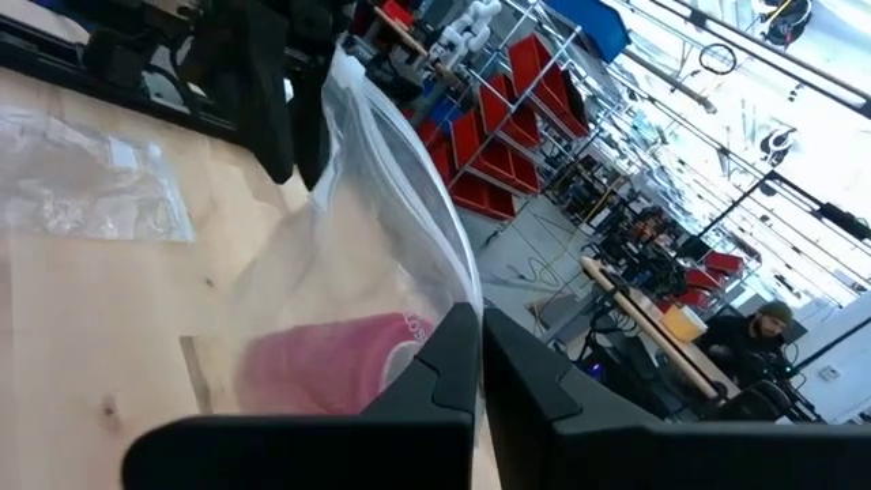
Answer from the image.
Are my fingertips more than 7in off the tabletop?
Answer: Yes.
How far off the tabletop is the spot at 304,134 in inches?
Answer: 7.8in.
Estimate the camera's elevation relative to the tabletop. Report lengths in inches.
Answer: 11.0in.
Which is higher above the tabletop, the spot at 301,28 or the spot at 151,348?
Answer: The spot at 301,28.
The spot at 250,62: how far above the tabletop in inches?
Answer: 8.5in.
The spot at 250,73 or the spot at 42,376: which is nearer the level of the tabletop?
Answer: The spot at 42,376.
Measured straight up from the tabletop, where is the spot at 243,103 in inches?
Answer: 7.8in.
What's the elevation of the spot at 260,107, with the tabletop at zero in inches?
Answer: 8.1in.
